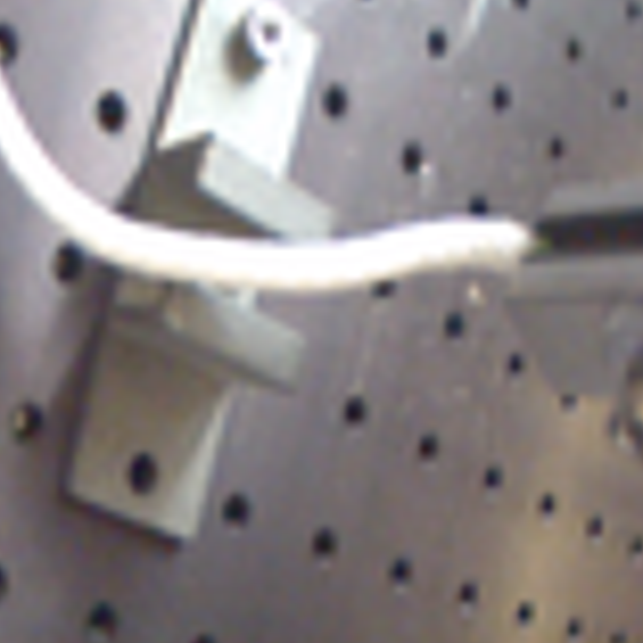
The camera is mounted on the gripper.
Prompt: The fixture at (201, 309) — depth? Give it in cm.
Response: approximately 15.4 centimetres

Prompt: How far is pixel (572, 86) from where the picture was taken? Give it in cm.
Response: approximately 25.2 centimetres

Prompt: Estimate the distance from the camera to pixel (61, 572). Give it in cm.
Response: approximately 16.9 centimetres

Prompt: How far does pixel (111, 457) lie from the point of view of this shot? Give it in cm.
Response: approximately 17.0 centimetres

Prompt: What depth does the camera see pixel (441, 490) at? Give it in cm.
Response: approximately 22.6 centimetres

Prompt: how far the fixture at (201, 309) from pixel (119, 441)
Give it in cm.
Response: approximately 3.3 centimetres

Prompt: Estimate, in the real 3D scene, the distance from pixel (61, 572) to pixel (111, 457). Give it in cm.
Response: approximately 2.1 centimetres

Prompt: i need the depth for pixel (37, 597)
Give it in cm.
Response: approximately 16.6 centimetres

